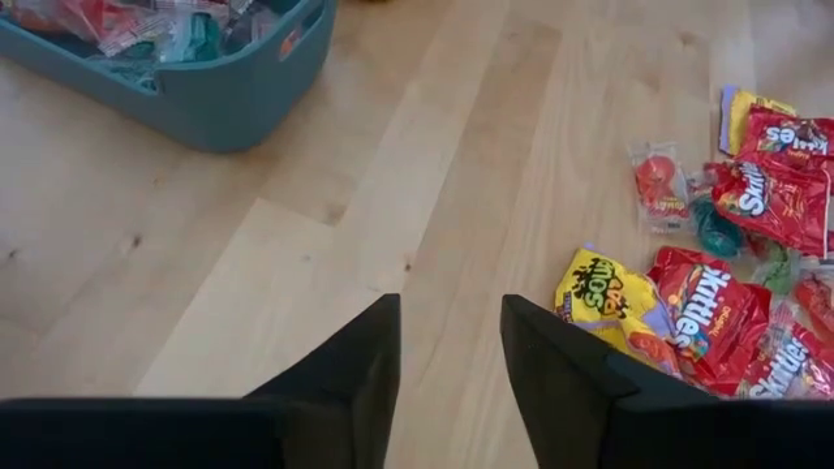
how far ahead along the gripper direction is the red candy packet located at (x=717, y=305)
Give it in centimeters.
11.1 centimeters
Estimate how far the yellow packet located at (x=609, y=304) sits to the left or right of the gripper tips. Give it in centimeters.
8.8 centimeters right
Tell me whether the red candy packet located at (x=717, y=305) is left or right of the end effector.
right
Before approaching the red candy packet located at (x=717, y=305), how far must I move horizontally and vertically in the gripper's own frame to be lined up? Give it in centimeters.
15.5 centimeters right; 5.9 centimeters down
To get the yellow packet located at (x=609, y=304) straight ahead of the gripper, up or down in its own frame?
down
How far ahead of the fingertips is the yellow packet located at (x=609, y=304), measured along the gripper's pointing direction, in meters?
0.098 meters
